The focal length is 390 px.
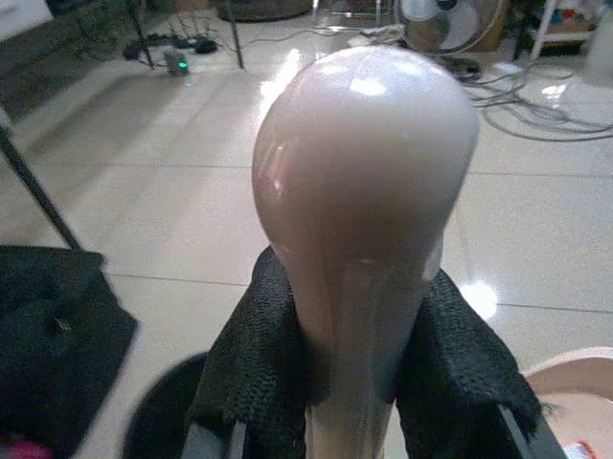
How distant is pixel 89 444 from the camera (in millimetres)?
725

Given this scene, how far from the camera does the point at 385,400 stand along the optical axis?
0.249 feet

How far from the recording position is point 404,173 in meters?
0.06

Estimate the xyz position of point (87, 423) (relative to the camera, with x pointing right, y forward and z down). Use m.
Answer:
(-0.416, 0.725, 0.358)

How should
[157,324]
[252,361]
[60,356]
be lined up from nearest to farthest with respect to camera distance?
[252,361] → [60,356] → [157,324]

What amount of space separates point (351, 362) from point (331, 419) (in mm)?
19

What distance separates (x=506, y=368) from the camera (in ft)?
0.20

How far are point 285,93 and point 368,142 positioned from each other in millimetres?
21

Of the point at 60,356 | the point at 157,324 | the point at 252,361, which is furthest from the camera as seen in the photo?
the point at 157,324

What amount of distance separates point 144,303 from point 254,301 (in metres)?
0.96

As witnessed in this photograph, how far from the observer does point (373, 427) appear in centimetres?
8.3

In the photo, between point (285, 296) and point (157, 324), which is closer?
point (285, 296)

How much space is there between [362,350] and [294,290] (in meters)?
0.01

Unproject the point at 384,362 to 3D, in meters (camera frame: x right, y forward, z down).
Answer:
(0.012, 0.065, 0.022)

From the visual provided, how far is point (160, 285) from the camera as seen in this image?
3.196ft

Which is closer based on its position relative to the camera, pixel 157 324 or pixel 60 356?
pixel 60 356

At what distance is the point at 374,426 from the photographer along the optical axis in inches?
3.31

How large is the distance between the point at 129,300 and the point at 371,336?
1.01 metres

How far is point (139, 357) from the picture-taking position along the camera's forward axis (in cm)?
84.6

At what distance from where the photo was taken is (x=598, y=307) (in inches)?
33.48

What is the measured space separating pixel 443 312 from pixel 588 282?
103.5cm

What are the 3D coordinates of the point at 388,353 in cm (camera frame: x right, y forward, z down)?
(1.3, 6.4, 2.0)
